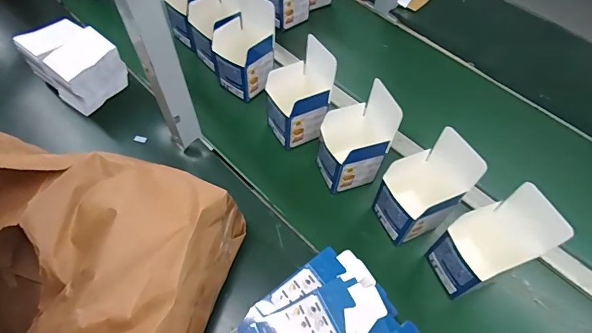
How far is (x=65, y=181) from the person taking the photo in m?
0.49

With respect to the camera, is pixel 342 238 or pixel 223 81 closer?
pixel 342 238

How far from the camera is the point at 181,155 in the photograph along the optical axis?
683mm

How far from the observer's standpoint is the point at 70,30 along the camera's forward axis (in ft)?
2.25

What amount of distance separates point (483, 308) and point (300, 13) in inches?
26.89

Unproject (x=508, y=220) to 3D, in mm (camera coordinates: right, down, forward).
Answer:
(293, 75, 521)

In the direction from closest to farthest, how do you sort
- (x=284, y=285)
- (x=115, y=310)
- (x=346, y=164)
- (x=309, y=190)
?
(x=115, y=310)
(x=284, y=285)
(x=346, y=164)
(x=309, y=190)

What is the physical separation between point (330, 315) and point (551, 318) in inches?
13.49

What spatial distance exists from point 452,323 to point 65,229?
573 millimetres

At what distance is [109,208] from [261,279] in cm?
24.1

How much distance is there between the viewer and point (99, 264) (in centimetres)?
45.3

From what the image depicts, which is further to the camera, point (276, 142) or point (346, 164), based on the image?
point (276, 142)

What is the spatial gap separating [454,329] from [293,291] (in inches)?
10.89

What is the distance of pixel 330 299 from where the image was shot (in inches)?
19.65

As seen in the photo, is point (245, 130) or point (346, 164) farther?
point (245, 130)

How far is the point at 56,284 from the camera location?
0.46 m

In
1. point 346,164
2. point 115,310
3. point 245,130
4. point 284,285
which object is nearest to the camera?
point 115,310

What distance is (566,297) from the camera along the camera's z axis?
1.854ft

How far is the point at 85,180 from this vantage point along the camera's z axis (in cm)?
50.9

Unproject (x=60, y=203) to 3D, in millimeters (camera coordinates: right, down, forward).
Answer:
(-302, 47, 485)

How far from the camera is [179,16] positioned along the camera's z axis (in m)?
0.81

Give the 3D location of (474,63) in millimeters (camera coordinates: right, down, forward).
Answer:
(385, -223, 815)

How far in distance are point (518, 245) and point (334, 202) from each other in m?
0.27
